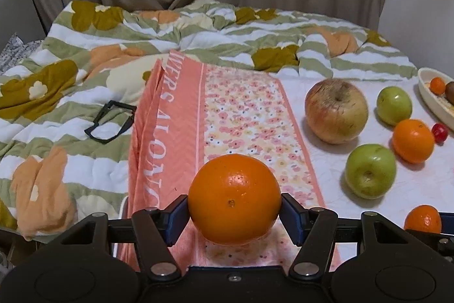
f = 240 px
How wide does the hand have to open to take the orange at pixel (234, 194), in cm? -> 5.4 centimetres.
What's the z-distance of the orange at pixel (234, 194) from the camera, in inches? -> 5.0 inches.
